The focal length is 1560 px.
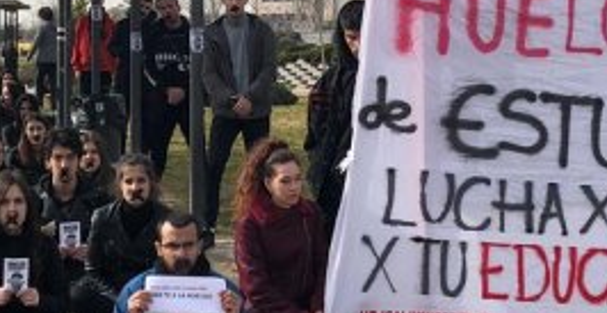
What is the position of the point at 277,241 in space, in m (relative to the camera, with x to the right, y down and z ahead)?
(-0.13, 0.40, 7.49)

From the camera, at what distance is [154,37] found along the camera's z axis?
13.4 m

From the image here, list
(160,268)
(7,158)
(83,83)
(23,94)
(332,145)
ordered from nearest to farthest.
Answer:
(160,268) → (332,145) → (7,158) → (23,94) → (83,83)

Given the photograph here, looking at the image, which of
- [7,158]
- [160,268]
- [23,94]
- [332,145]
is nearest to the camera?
[160,268]

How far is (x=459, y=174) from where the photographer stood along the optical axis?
7322 mm

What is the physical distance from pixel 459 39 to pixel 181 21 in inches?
256

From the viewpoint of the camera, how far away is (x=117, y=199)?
860cm

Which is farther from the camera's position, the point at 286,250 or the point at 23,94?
the point at 23,94

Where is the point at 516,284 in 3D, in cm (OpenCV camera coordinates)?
(100, 60, 740)

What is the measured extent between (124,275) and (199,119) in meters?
3.11

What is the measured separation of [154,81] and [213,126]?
6.65 ft

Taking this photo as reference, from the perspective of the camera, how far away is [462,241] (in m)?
7.33

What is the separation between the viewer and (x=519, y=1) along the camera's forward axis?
7.36 meters

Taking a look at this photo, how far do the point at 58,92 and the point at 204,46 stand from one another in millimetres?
9720

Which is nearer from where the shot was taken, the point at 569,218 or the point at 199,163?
the point at 569,218

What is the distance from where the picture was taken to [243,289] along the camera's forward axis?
24.9 feet

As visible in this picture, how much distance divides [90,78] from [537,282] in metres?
11.5

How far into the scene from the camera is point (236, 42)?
36.4 ft

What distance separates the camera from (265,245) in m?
7.50

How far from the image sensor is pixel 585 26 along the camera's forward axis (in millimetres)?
7468

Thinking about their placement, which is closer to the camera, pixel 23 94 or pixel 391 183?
pixel 391 183

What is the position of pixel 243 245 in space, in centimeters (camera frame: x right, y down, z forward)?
(-29, 42, 749)

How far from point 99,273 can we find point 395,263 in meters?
1.86
